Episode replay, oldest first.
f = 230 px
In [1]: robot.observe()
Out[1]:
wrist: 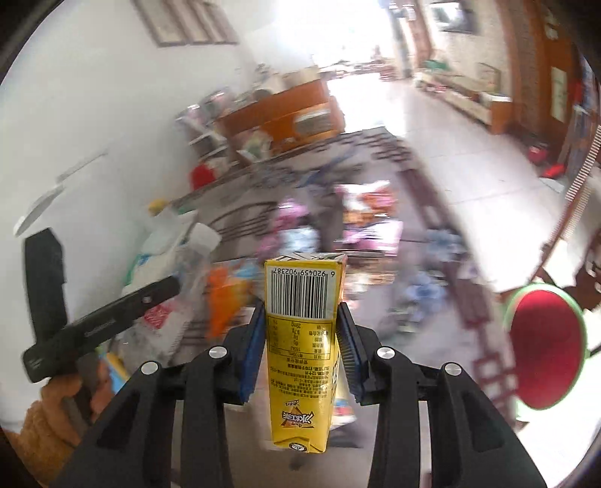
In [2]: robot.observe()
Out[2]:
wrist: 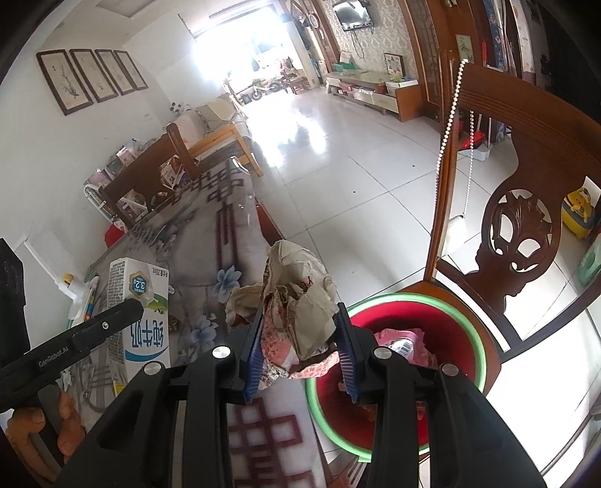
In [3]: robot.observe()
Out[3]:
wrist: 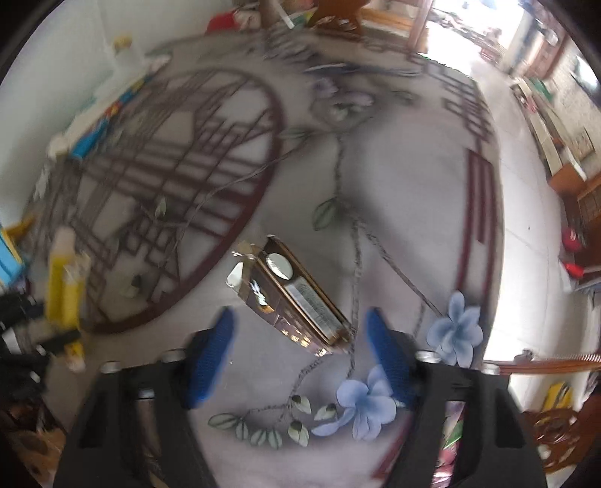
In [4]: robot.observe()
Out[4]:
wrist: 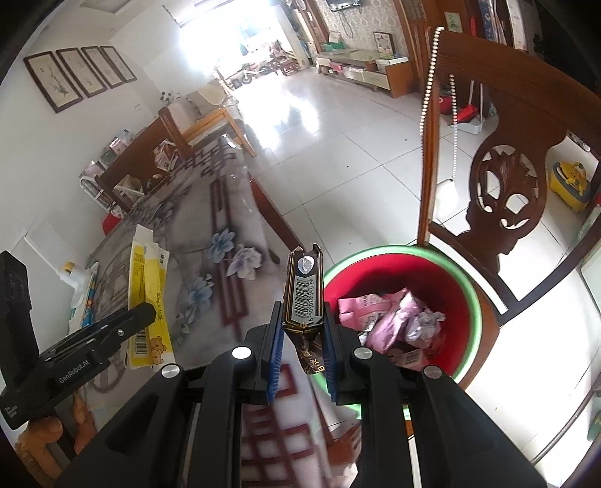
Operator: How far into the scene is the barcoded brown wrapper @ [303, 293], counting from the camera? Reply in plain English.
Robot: From the viewpoint of this photo, the barcoded brown wrapper @ [303, 293] is 11.6 centimetres away.
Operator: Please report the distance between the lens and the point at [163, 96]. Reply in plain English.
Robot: The point at [163, 96] appears at a camera distance of 243.0 centimetres.
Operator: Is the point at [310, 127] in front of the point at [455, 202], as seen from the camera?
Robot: no
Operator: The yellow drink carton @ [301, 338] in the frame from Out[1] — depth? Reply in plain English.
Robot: The yellow drink carton @ [301, 338] in the frame from Out[1] is at a depth of 10.5 centimetres.
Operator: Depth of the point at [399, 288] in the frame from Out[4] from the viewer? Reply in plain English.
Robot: Relative to the camera, the point at [399, 288] in the frame from Out[4] sits at a depth of 39.3 centimetres.
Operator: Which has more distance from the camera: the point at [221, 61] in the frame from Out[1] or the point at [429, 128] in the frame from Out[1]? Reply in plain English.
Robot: Comparing how far the point at [429, 128] in the frame from Out[1] and the point at [221, 61] in the frame from Out[1] are from the camera, the farther is the point at [429, 128] in the frame from Out[1].
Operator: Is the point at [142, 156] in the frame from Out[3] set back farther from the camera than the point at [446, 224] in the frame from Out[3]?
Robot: yes
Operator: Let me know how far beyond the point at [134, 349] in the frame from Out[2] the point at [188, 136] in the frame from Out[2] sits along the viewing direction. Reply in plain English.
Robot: Along the optical axis, the point at [188, 136] in the frame from Out[2] is offset behind the point at [134, 349] in the frame from Out[2] by 194.2 centimetres.
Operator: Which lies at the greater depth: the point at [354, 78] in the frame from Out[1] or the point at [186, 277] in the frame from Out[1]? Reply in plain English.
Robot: When the point at [354, 78] in the frame from Out[1] and the point at [186, 277] in the frame from Out[1] are compared by camera distance, the farther is the point at [354, 78] in the frame from Out[1].
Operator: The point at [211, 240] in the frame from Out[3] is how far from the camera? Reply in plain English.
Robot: In camera coordinates, the point at [211, 240] in the frame from Out[3] has a depth of 18.0 centimetres.
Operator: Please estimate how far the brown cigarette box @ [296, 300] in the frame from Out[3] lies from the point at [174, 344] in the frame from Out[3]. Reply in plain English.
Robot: A string stretched from the brown cigarette box @ [296, 300] in the frame from Out[3] to the point at [174, 344] in the frame from Out[3] would measure 11.8 centimetres.
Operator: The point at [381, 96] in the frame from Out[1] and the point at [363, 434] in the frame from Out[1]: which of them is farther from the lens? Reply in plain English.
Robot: From the camera's viewpoint, the farther of the point at [381, 96] in the frame from Out[1] and the point at [363, 434] in the frame from Out[1] is the point at [381, 96] in the frame from Out[1].
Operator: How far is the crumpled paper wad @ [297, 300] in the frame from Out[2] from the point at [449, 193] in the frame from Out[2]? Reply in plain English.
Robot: The 3D distance between the crumpled paper wad @ [297, 300] in the frame from Out[2] and the point at [449, 193] in the frame from Out[2] comes to 41.3 centimetres.
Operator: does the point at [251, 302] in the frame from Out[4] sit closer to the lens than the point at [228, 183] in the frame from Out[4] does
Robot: yes
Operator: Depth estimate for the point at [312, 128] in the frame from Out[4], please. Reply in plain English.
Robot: The point at [312, 128] in the frame from Out[4] sits 194.6 centimetres from the camera.
